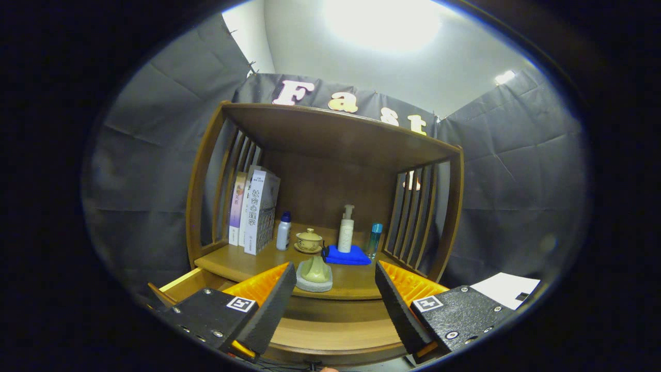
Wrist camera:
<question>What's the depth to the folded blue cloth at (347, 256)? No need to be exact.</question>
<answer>It's 46 centimetres away.</answer>
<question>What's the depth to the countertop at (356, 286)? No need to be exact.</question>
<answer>It's 31 centimetres away.</answer>
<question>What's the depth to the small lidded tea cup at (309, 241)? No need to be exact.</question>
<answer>It's 47 centimetres away.</answer>
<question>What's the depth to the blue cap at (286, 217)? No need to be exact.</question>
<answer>It's 47 centimetres away.</answer>
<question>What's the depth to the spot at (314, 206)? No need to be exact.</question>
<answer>It's 60 centimetres away.</answer>
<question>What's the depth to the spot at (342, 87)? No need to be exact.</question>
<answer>It's 120 centimetres away.</answer>
